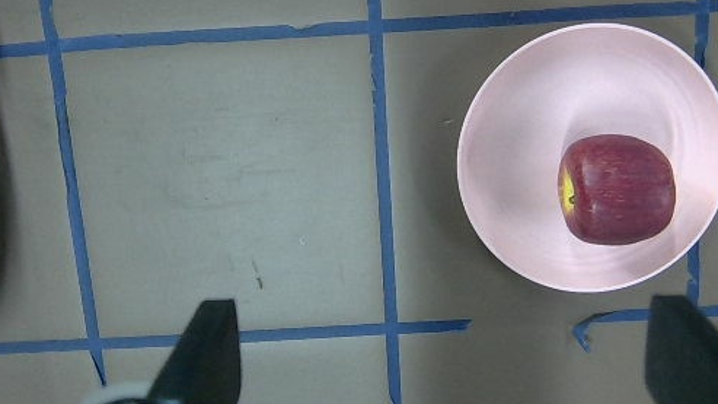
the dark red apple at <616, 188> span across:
74 millimeters
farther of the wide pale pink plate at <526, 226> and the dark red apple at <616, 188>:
the wide pale pink plate
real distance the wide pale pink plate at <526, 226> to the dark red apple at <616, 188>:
93 millimeters
